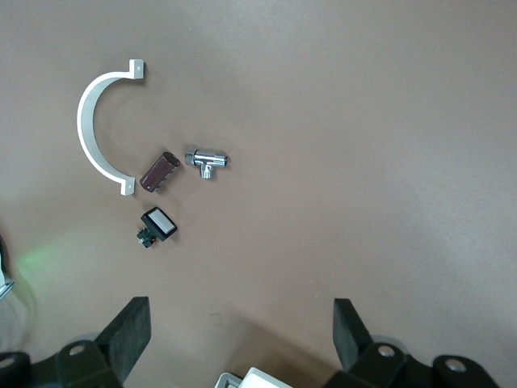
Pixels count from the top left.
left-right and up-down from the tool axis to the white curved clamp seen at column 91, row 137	Left by 255 mm, up by 127 mm
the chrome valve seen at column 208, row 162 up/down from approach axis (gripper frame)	Up by 87 mm
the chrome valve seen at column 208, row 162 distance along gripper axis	287 mm
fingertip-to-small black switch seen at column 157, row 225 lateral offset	Left by 146 mm
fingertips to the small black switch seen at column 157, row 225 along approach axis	309 mm
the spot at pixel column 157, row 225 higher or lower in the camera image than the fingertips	Higher
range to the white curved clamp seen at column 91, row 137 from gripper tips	438 mm
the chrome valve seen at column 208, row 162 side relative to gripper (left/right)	Left
